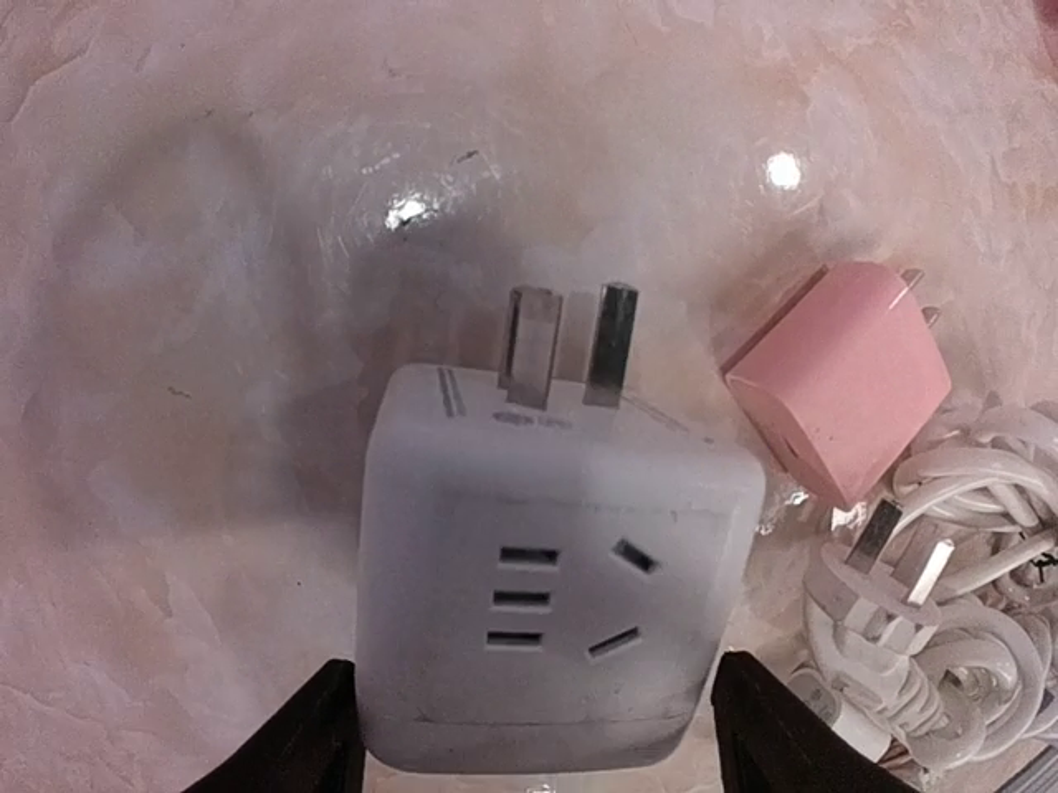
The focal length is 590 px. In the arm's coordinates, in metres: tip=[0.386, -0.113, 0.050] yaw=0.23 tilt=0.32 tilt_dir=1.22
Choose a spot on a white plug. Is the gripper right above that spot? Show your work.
White plug: pixel (556, 537)
Where the gripper would land: (537, 686)
Gap right in the picture ≈ 0.000 m
Gap up in the picture ≈ 0.037 m
Picture right, in the arm's axes = (cos(yaw), sin(yaw)) = (cos(0.23), sin(0.23)) = (0.974, 0.228)
Picture up, in the arm's axes = (-sin(yaw), cos(yaw)) = (-0.228, 0.974)
Move = gap right * picture right + gap up * picture up = 0.000 * (0.974, 0.228) + 0.037 * (-0.228, 0.974) = (-0.008, 0.036) m
New position = tip + move = (0.386, -0.113) + (-0.008, 0.036) = (0.378, -0.077) m
Length of the move = sqrt((-0.008)^2 + 0.036^2) = 0.037 m
Lined up (within 0.02 m)? 0.037 >= 0.02, so no
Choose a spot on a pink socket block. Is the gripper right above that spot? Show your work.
Pink socket block: pixel (847, 379)
Where the gripper would land: (537, 686)
Gap right in the picture ≈ 0.069 m
Gap up in the picture ≈ 0.050 m
Picture right, in the arm's axes = (cos(yaw), sin(yaw)) = (cos(0.23), sin(0.23)) = (0.974, 0.228)
Picture up, in the arm's axes = (-sin(yaw), cos(yaw)) = (-0.228, 0.974)
Move = gap right * picture right + gap up * picture up = 0.069 * (0.974, 0.228) + 0.050 * (-0.228, 0.974) = (0.056, 0.064) m
New position = tip + move = (0.386, -0.113) + (0.056, 0.064) = (0.442, -0.049) m
Length of the move = sqrt(0.056^2 + 0.064^2) = 0.085 m
Lined up (within 0.02 m)? 0.085 >= 0.02, so no
